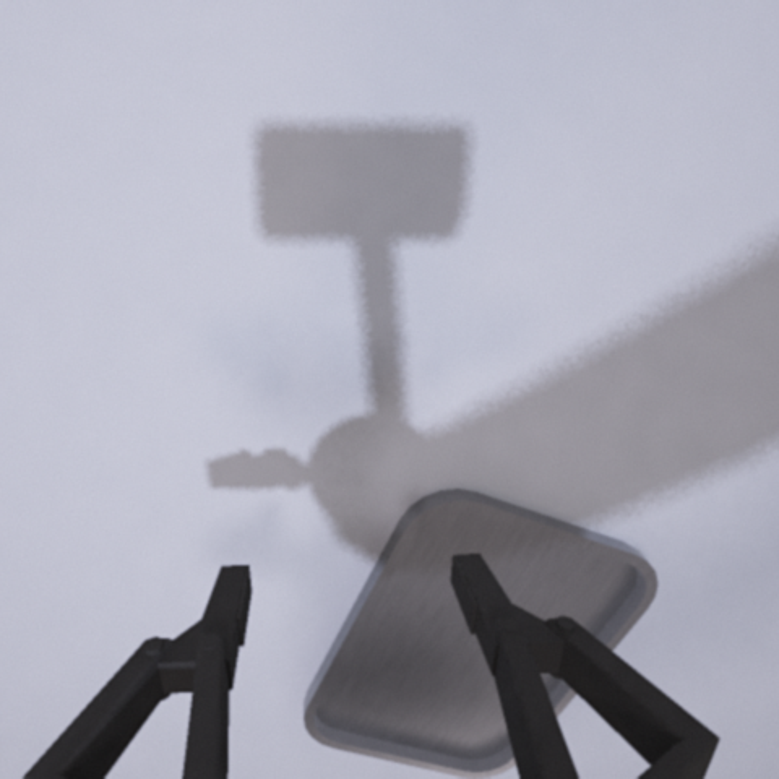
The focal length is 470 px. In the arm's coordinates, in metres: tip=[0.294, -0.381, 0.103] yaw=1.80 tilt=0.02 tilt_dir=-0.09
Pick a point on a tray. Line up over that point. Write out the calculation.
Tray: at (424, 648)
Going straight down, the gripper lands at: (336, 433)
Error right in the picture: about 0.055 m
Error up in the picture: about -0.161 m
Picture right, in the arm's axes = (cos(yaw), sin(yaw)) = (cos(1.80), sin(1.80)) = (-0.227, 0.974)
Picture up, in the arm's axes = (-sin(yaw), cos(yaw)) = (-0.974, -0.227)
Move = error right * picture right + error up * picture up = 0.055 * (-0.227, 0.974) + (-0.161) * (-0.974, -0.227) = (0.144, 0.090) m
New position = tip + move = (0.294, -0.381) + (0.144, 0.090) = (0.438, -0.291) m
Distance to move = sqrt(0.144^2 + 0.090^2) = 0.170 m
Already lined up (within 0.02 m)? 0.170 >= 0.02, so no
